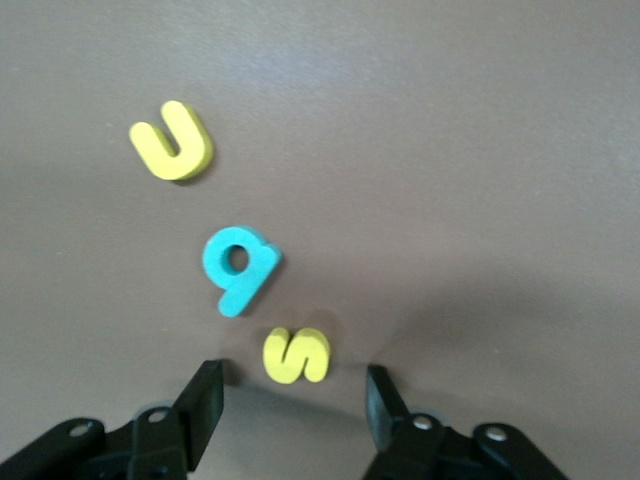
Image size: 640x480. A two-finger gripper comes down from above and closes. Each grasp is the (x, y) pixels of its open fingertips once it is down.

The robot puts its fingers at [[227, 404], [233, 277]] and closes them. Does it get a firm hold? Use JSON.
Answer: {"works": false, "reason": "misses"}

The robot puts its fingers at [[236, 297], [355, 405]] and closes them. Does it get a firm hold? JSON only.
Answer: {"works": false, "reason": "blocked"}

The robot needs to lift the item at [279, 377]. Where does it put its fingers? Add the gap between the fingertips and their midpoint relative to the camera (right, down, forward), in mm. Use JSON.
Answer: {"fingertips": [[295, 302], [299, 400]], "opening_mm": 41, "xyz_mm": [-10, 43, 151]}

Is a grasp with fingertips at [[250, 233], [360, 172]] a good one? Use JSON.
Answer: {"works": false, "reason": "misses"}

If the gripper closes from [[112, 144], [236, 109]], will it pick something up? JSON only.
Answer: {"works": true}

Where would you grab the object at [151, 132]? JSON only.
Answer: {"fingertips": [[129, 176], [230, 113]]}

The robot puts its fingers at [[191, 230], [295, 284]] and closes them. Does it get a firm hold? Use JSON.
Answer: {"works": true}

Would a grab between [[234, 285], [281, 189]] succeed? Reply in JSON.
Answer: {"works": false, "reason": "finger_hits_object"}

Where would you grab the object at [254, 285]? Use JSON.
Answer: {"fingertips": [[188, 227], [285, 303]]}

